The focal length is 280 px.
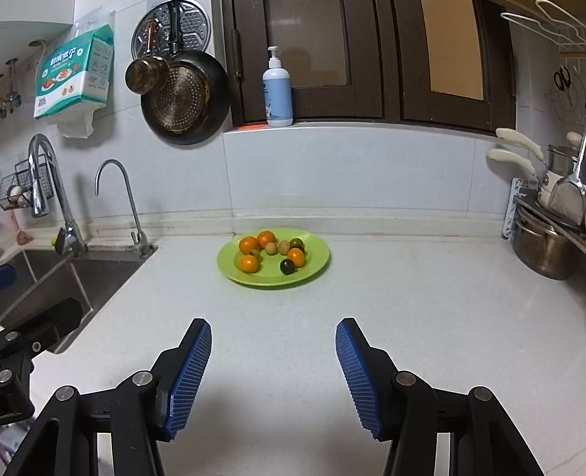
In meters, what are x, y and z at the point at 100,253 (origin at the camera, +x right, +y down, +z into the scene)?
(-0.542, 0.041, 0.659)

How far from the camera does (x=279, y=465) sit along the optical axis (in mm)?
204

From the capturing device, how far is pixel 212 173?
63.3 centimetres

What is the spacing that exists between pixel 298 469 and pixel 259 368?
144mm

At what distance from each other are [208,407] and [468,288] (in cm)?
46.5

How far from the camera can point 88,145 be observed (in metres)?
0.615

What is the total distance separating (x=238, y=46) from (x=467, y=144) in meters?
0.580

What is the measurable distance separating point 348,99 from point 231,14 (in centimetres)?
35.7

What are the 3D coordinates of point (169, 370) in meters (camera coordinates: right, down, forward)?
(-0.039, 0.043, 0.077)

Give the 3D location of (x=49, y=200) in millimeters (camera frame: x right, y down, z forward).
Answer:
(-860, -147, 712)

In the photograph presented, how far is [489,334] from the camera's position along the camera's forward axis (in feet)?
1.089

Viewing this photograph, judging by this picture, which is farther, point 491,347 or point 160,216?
point 160,216

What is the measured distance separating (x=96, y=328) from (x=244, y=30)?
70.7 cm

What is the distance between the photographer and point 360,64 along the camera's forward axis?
1.798ft

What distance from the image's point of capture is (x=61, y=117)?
484mm

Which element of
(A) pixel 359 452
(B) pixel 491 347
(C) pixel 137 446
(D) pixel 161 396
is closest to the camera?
(C) pixel 137 446

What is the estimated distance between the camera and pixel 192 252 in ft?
2.000

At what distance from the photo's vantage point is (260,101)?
610 millimetres

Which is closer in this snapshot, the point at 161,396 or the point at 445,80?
the point at 161,396

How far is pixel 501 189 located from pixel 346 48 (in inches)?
20.12

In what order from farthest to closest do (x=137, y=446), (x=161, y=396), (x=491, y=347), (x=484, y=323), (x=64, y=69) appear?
1. (x=64, y=69)
2. (x=484, y=323)
3. (x=491, y=347)
4. (x=161, y=396)
5. (x=137, y=446)

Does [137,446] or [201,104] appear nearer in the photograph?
[137,446]

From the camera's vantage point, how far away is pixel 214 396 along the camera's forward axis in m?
0.280
